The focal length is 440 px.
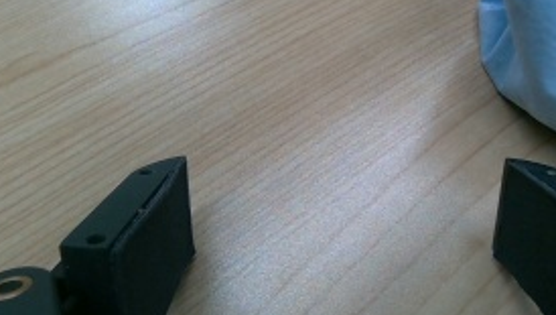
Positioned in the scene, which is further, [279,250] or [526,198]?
[279,250]

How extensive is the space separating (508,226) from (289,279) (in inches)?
1.86

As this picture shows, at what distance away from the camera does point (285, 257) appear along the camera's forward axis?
0.101 metres

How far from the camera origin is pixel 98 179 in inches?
4.51

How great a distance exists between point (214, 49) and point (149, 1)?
1.27 inches

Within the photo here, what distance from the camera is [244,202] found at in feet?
0.357

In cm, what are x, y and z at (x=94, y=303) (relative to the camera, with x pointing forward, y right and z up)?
(6.5, -2.6, -2.1)

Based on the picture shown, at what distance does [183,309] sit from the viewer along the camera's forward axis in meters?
0.097

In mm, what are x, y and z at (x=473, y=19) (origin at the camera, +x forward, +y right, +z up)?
(134, 61, 43)

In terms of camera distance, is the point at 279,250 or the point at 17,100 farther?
the point at 17,100

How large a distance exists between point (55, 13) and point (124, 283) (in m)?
0.115

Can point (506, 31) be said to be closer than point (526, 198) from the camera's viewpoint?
No

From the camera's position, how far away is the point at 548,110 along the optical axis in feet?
0.317

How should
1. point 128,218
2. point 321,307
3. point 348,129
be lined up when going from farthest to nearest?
1. point 348,129
2. point 321,307
3. point 128,218

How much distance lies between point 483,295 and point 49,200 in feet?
0.346

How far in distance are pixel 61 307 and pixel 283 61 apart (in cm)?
8.9

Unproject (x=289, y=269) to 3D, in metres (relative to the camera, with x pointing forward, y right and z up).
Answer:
(0.100, 0.003, -0.025)

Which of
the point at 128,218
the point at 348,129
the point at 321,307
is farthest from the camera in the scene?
the point at 348,129

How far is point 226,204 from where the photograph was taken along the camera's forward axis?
0.357 feet

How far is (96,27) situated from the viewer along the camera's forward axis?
0.142m

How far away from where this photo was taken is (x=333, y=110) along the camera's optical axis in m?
0.120

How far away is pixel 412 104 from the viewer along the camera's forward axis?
119 mm

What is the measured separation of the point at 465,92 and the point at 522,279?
5.7 cm
